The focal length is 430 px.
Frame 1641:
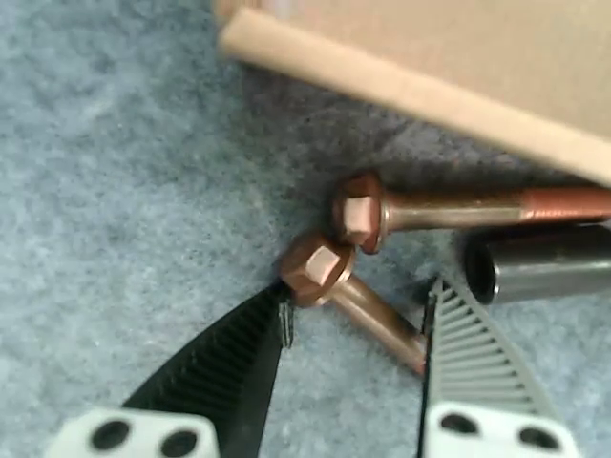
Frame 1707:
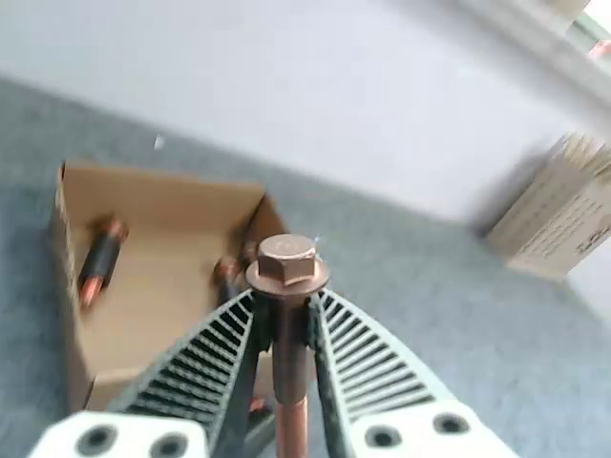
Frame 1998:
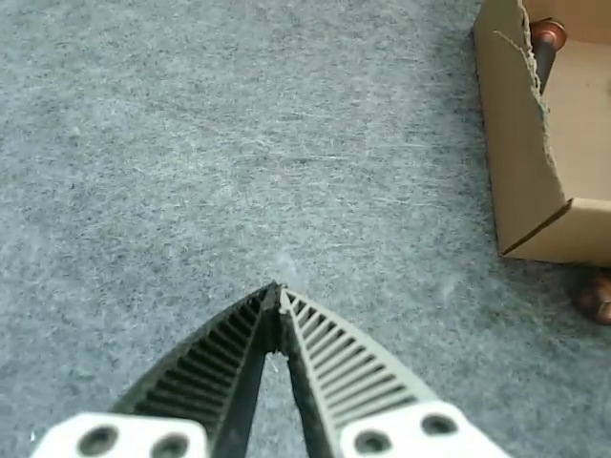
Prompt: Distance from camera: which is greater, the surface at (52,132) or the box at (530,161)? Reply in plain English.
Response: The surface at (52,132) is deeper.

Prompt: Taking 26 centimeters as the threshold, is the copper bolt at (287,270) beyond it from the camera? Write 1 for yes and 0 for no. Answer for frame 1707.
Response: 0

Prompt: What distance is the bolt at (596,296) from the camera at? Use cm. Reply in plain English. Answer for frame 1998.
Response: I'd say 17.8 centimeters.

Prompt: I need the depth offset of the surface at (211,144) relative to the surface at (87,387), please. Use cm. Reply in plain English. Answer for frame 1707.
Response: 26.1 centimeters behind.

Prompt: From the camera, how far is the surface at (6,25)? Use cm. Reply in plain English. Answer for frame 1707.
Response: Looks like 36.4 centimeters.

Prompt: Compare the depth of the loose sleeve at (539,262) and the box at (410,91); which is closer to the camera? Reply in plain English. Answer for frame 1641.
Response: Looks like the box.

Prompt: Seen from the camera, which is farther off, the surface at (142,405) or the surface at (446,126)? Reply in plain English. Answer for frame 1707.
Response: The surface at (446,126) is deeper.

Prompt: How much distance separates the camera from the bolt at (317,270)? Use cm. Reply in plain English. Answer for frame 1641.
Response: Close to 10.9 centimeters.

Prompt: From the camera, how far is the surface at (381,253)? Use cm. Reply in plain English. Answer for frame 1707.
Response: Approximately 44.5 centimeters.

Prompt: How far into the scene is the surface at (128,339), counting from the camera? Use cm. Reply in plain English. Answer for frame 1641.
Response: 12.0 centimeters or so.

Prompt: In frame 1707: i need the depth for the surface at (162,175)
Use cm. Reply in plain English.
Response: It's 29.7 centimeters away.

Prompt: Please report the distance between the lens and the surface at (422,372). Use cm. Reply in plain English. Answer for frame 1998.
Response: It's about 17.3 centimeters away.

